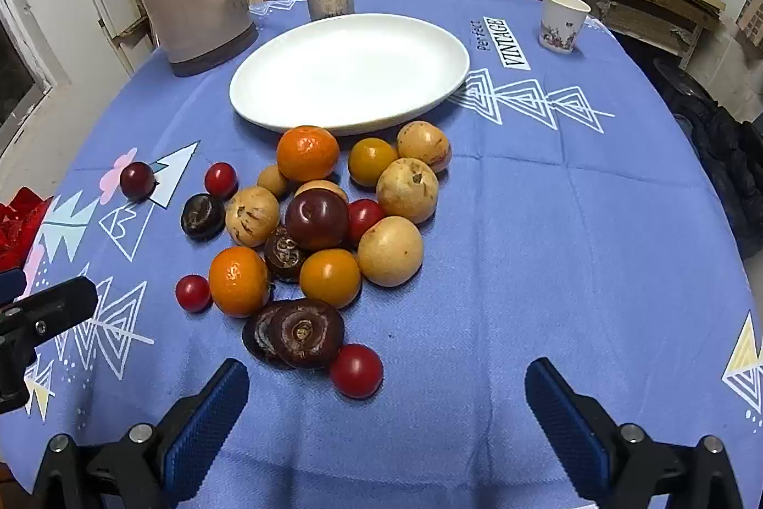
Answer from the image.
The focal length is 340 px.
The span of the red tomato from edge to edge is 31 mm.
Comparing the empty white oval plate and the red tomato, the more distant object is the empty white oval plate.
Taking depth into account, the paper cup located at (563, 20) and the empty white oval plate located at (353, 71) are 299 mm apart.
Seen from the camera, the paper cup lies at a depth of 318 mm.
